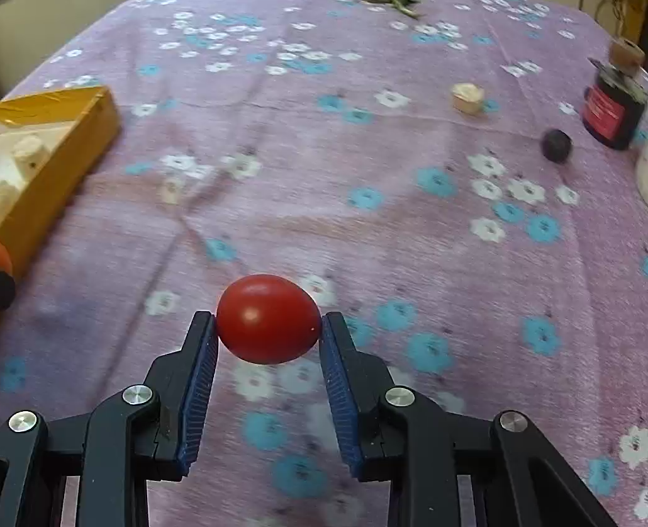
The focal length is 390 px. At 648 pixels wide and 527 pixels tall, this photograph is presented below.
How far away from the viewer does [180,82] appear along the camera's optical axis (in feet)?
1.103

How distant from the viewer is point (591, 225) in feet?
0.711

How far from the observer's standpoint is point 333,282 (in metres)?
0.201

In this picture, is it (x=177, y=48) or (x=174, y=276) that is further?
(x=177, y=48)

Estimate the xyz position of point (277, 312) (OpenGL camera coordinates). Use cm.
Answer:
(-1.3, -1.4, -11.0)

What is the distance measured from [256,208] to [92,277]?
0.366 ft

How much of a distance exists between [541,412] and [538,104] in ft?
0.892

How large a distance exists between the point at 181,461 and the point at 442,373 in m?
0.138

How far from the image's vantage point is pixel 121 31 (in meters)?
0.440

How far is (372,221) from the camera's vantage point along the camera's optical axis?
0.223 metres

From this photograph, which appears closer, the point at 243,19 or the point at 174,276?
the point at 174,276

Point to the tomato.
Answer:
[268, 318]

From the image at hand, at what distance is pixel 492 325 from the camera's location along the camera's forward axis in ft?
0.604

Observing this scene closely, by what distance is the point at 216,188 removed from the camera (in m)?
0.240

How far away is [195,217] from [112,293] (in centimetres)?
6.9

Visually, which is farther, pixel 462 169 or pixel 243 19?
pixel 243 19

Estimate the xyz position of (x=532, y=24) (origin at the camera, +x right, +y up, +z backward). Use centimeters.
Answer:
(31.5, 32.0, -41.6)

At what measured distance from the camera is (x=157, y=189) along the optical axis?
240 mm
